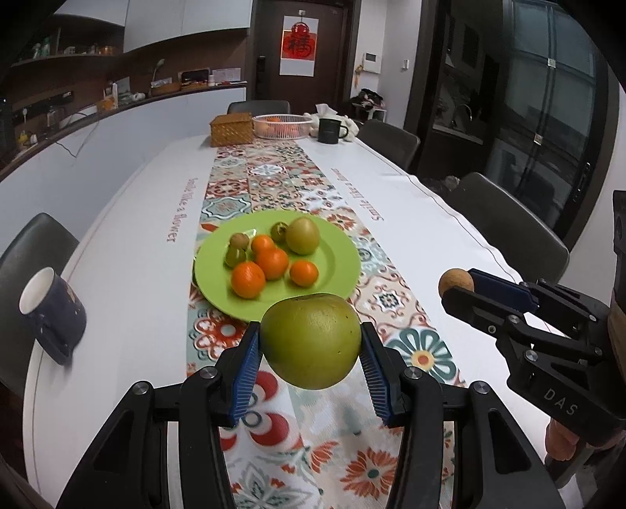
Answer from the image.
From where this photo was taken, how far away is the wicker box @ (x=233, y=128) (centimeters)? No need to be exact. 73
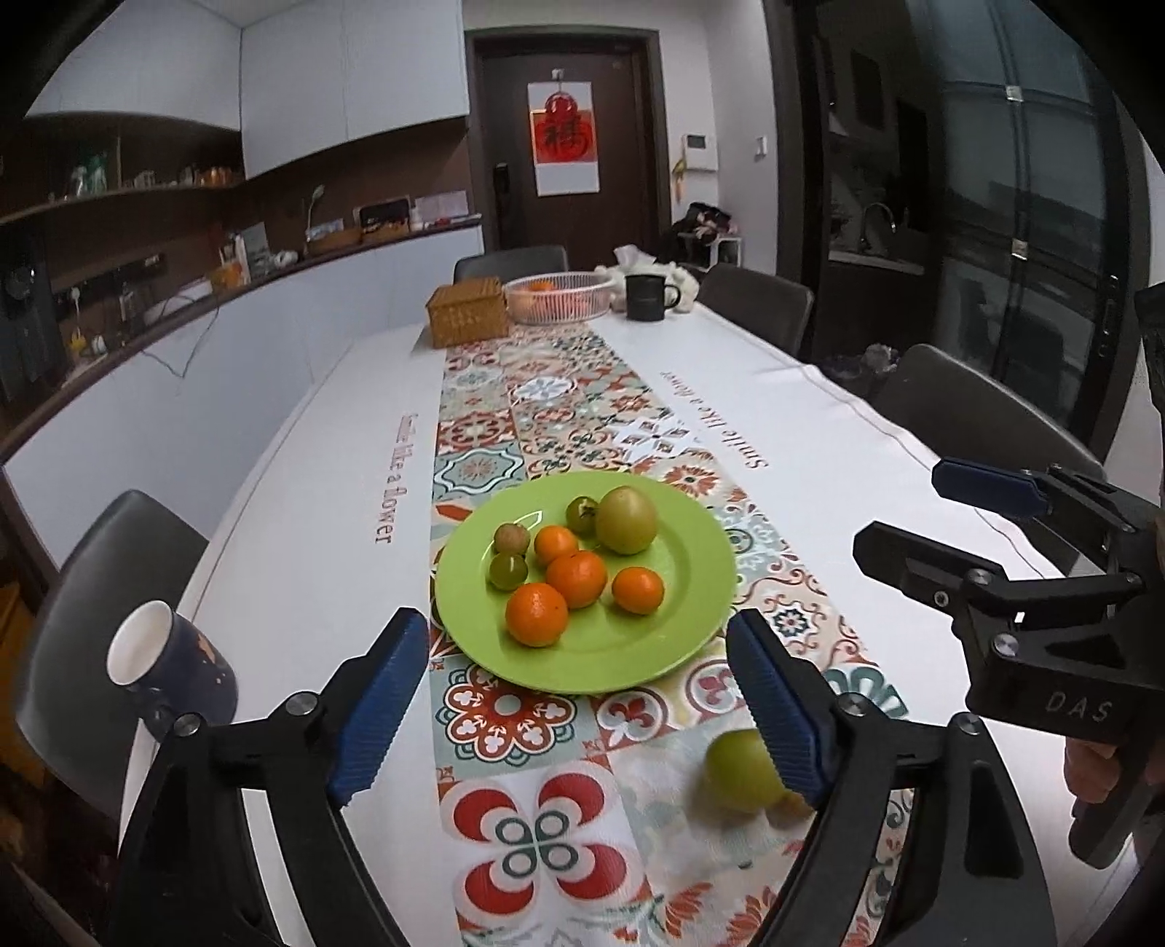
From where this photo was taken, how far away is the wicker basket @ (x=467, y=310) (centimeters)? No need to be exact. 81
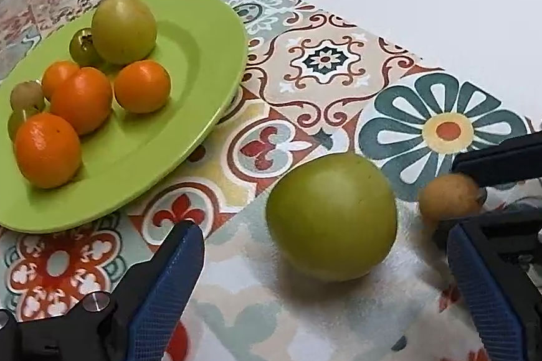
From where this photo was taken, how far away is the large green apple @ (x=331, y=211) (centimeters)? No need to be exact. 12
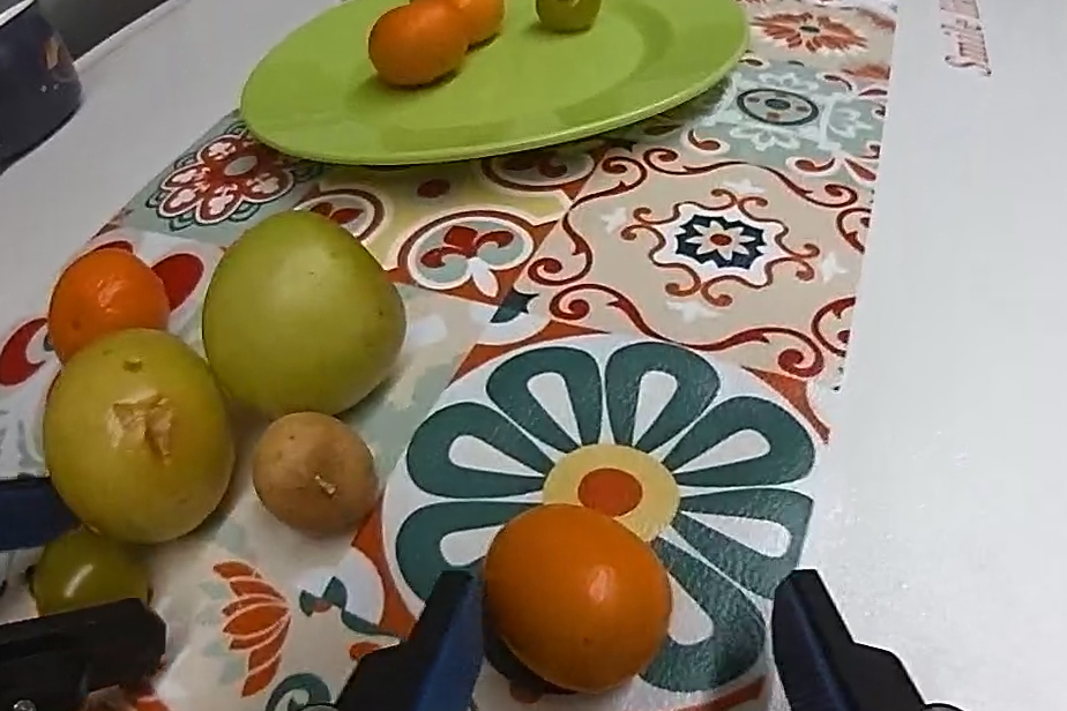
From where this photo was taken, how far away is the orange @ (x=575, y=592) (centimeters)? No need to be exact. 11
